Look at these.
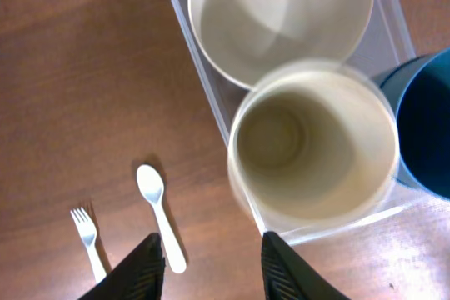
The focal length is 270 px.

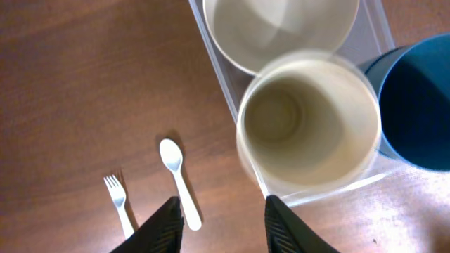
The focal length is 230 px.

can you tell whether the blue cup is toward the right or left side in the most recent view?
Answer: right
